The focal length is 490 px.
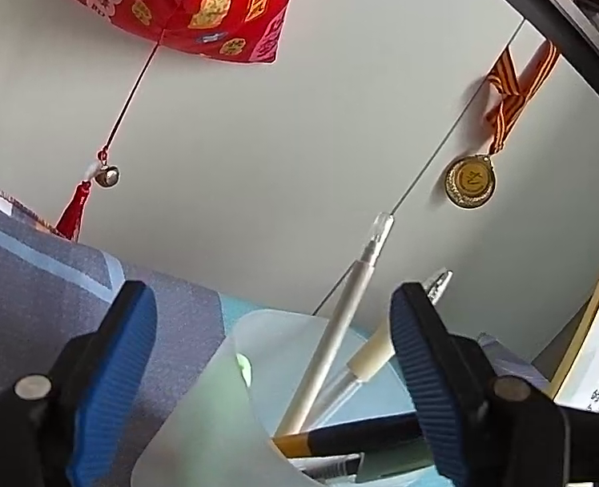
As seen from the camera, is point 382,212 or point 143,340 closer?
point 143,340

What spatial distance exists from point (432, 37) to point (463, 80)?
0.219 feet

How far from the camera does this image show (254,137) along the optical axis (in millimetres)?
480

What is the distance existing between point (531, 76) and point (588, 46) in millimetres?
134

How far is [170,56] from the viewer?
41.1 cm

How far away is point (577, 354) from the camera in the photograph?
12.33 inches

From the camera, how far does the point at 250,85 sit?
17.59 inches

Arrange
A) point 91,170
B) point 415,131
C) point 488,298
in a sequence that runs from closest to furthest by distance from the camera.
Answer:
1. point 91,170
2. point 415,131
3. point 488,298

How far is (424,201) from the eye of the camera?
0.584 meters

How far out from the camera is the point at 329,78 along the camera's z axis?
1.513ft

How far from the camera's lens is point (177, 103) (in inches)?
17.32

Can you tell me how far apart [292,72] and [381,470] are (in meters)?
0.391

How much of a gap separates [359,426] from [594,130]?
2.087 ft

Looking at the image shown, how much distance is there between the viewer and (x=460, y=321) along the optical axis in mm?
750

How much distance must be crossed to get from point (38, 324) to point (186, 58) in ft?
0.971

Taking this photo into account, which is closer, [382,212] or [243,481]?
[243,481]

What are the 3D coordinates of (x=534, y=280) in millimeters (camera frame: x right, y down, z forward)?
(386, 72, 746)

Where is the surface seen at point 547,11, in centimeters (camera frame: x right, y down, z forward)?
(30.6, -26.8, 49.1)

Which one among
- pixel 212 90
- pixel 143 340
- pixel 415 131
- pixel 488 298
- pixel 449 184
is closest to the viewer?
pixel 143 340

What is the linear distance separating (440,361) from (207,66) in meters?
0.398

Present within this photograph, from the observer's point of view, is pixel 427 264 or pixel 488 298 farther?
pixel 488 298

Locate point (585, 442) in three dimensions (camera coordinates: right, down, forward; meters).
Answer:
(0.051, 0.038, 0.073)

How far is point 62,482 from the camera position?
0.219ft
